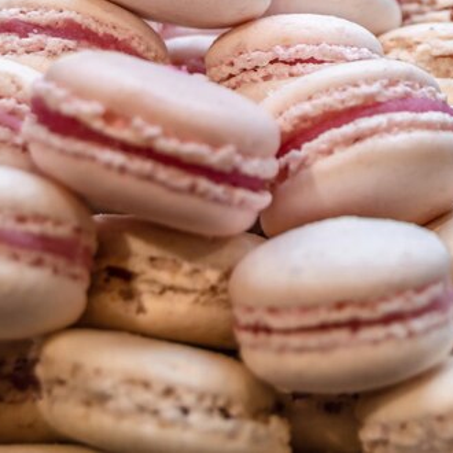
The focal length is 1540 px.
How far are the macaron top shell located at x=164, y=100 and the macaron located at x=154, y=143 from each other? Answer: roughly 0.3in
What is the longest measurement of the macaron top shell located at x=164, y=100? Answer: roughly 1.5in
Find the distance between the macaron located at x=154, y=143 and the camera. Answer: roughly 9.7in
